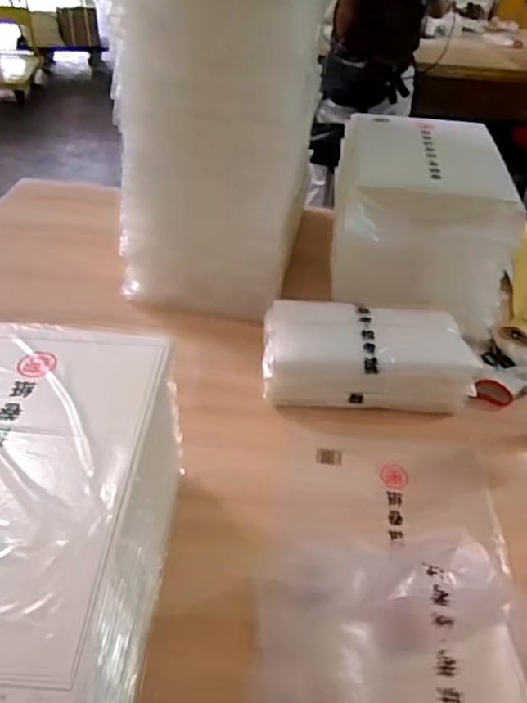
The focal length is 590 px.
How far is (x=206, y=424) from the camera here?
82.2cm

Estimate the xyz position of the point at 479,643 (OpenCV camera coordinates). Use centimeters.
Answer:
(19.0, 25.6, 51.1)

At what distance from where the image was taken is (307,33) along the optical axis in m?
0.803

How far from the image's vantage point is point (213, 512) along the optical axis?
28.59 inches

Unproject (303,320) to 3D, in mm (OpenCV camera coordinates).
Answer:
(60, -47, 903)

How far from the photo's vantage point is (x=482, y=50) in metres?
2.528

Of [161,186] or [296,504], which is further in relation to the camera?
[161,186]

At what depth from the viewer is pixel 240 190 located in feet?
3.115

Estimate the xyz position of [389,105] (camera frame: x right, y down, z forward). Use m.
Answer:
(0.465, -0.902, 2.202)

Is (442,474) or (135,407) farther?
(442,474)

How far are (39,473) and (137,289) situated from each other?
0.606 metres

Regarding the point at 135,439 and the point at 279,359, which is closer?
the point at 135,439

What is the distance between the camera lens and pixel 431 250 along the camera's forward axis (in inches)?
37.04

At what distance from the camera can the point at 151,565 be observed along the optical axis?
0.602 m

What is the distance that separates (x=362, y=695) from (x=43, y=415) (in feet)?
1.153

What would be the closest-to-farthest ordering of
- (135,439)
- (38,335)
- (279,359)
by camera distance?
(135,439), (38,335), (279,359)

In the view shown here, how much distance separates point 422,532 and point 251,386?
0.339m

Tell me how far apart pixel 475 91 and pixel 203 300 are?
1.674 meters

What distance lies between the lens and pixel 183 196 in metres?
0.972

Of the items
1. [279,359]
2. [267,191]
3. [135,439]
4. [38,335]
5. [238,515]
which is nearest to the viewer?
[135,439]

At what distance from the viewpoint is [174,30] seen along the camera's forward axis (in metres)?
0.824

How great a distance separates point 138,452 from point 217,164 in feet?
1.893
